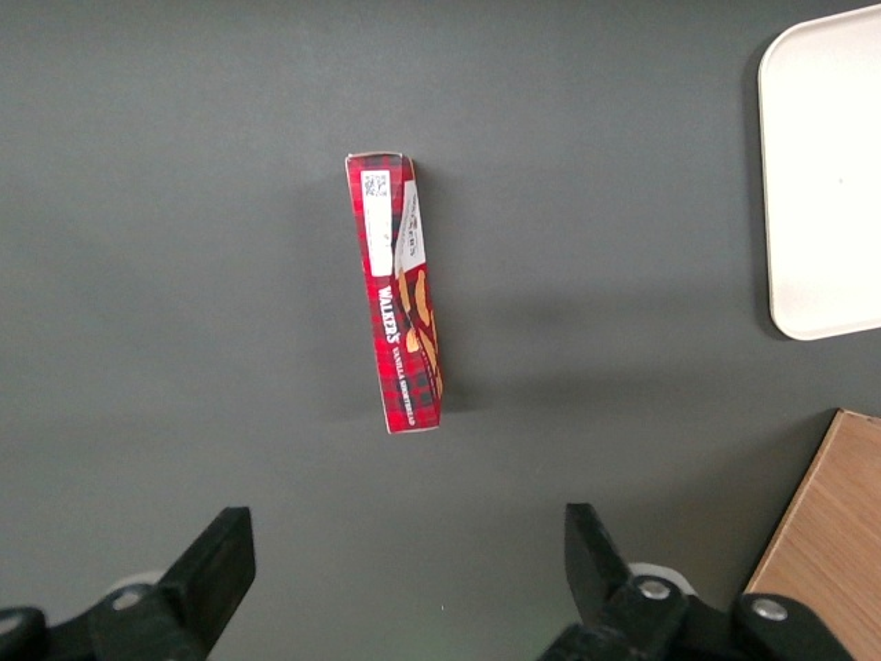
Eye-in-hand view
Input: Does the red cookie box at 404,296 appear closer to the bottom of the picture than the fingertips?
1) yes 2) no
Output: 2
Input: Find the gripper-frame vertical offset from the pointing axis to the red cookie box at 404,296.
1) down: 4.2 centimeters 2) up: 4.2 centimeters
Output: 2
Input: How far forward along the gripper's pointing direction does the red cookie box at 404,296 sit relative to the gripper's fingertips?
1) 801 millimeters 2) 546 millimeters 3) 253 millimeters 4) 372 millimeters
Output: 3
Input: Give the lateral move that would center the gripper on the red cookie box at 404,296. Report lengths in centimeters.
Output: Left: 1.7 centimeters
